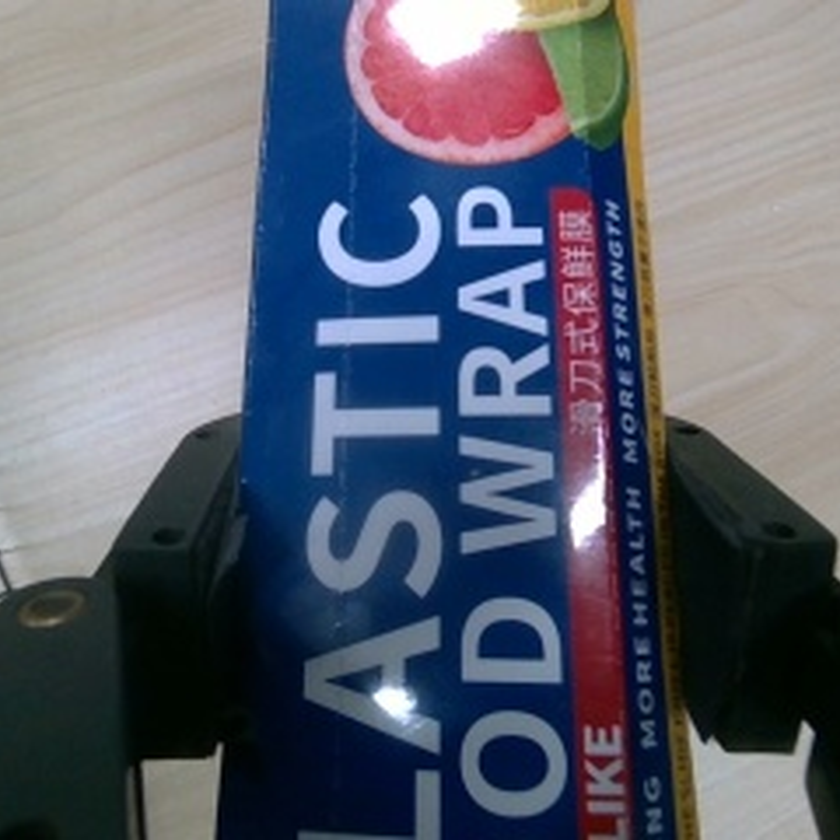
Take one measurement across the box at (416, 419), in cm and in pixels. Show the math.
Physical size ≈ 4.7 cm
Edge pixels: (246, 419), (659, 419)
Size in the image = 659 - 246 = 413 px
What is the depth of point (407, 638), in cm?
7.9
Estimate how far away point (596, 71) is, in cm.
9.6
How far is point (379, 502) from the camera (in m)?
0.083
